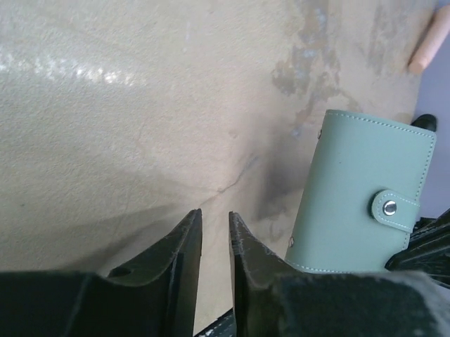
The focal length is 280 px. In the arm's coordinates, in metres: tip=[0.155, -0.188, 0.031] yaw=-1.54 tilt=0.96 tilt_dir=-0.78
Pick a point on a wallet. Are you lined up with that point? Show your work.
Wallet: pixel (358, 210)
Going straight down, the gripper lands at: (186, 204)
Gap right in the picture: about 0.083 m
Gap up in the picture: about -0.008 m
Picture right, in the arm's axes = (cos(yaw), sin(yaw)) = (cos(-1.54), sin(-1.54)) = (0.031, -1.000)
Picture up, in the arm's axes = (-sin(yaw), cos(yaw)) = (1.000, 0.031)
Move = gap right * picture right + gap up * picture up = 0.083 * (0.031, -1.000) + (-0.008) * (1.000, 0.031) = (-0.005, -0.083) m
Goal = tip + move = (0.155, -0.188) + (-0.005, -0.083) = (0.150, -0.271) m
Length of the move = sqrt((-0.005)^2 + (-0.083)^2) = 0.083 m
Lined up (within 0.02 m)? 0.083 >= 0.02, so no
